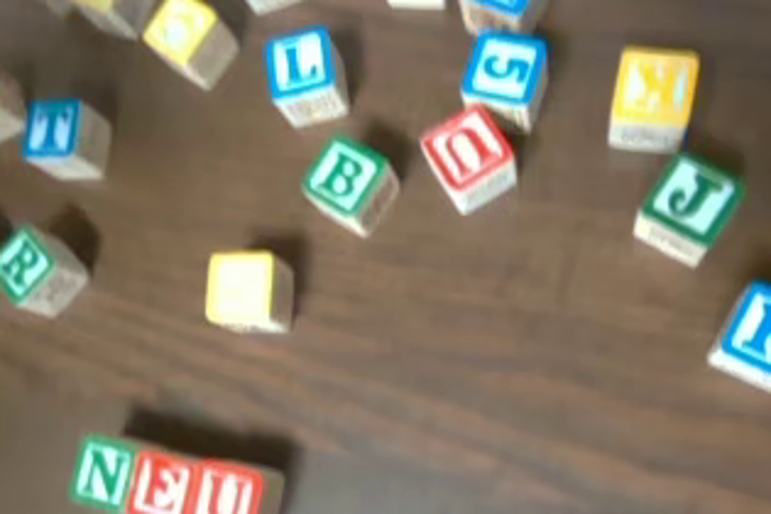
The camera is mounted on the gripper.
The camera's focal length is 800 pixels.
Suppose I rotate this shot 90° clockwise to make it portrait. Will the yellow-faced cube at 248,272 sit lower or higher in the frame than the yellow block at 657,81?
Higher
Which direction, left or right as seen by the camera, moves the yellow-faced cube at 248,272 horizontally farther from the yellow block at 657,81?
Left
